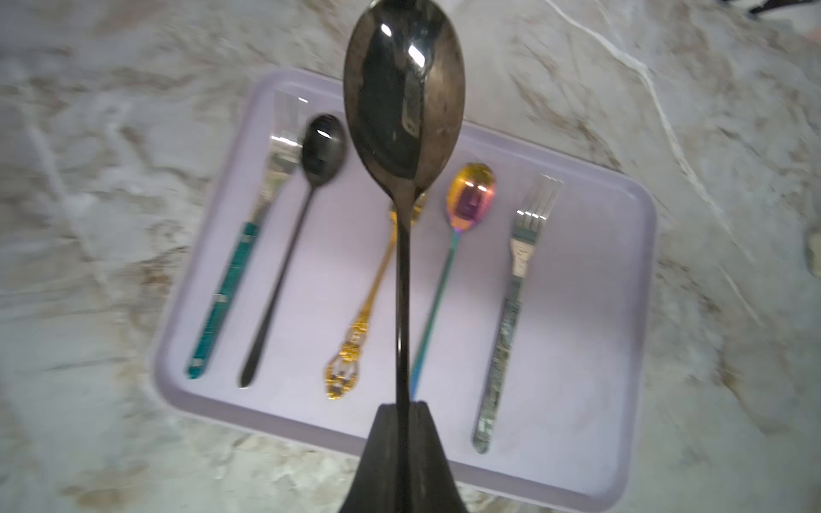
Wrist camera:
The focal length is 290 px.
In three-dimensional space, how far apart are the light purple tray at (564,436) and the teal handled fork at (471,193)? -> 20.5 centimetres
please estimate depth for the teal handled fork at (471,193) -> 24.1 centimetres
